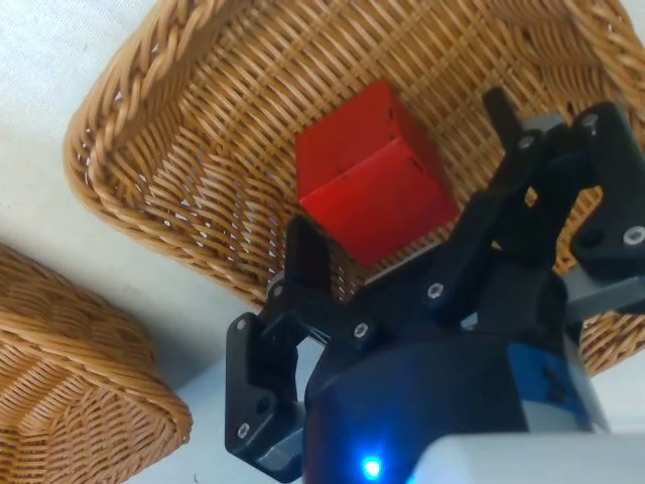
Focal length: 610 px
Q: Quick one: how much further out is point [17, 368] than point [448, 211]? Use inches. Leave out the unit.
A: 5.3
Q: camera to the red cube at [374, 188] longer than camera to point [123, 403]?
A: no
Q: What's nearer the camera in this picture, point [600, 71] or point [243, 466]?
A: point [600, 71]
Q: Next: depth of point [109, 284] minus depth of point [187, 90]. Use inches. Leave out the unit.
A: 3.8
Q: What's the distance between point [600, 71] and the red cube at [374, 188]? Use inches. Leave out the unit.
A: 3.8
